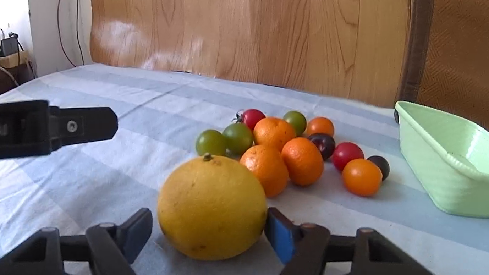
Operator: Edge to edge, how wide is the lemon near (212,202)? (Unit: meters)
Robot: roughly 0.054 meters
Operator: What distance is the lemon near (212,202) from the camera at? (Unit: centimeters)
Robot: roughly 12.1 centimeters
